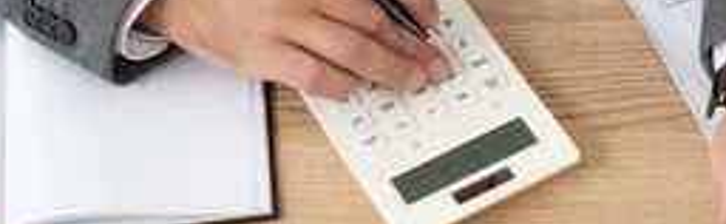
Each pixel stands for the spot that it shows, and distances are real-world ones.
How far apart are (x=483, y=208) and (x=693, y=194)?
12 cm

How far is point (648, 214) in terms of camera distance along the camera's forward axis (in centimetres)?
105

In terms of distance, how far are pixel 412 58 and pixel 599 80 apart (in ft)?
0.38

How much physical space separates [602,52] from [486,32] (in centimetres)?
7

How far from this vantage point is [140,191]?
42.3 inches

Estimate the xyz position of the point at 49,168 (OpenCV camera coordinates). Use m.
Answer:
(-0.19, 0.03, 1.09)

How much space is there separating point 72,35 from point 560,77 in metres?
0.31

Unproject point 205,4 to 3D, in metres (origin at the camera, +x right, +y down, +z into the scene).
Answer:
(-0.10, -0.07, 1.14)

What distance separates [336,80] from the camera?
1.11 m

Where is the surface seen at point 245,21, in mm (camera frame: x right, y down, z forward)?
(-73, -57, 1121)

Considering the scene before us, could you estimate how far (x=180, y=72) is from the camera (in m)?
1.15

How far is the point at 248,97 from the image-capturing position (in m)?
1.13

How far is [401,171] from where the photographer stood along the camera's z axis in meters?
1.07

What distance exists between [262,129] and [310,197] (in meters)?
0.06

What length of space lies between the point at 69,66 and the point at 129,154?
91 mm

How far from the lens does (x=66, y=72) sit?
115cm

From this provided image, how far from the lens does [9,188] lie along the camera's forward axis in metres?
1.10

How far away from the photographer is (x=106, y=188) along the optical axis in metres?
1.08
